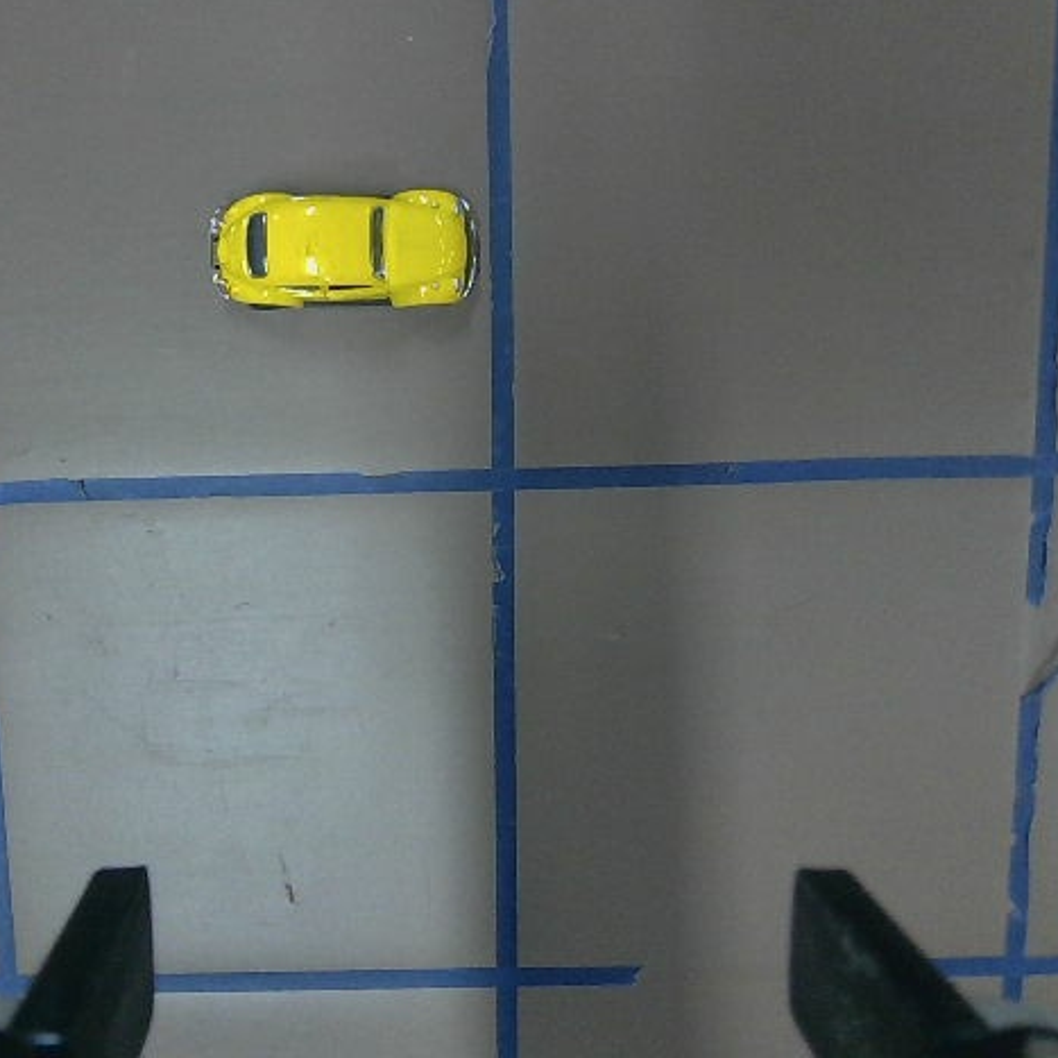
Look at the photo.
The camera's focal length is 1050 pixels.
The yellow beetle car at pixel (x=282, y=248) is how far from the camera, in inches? Somewhere near 16.9 in.
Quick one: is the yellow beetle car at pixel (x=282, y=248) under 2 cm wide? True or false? false
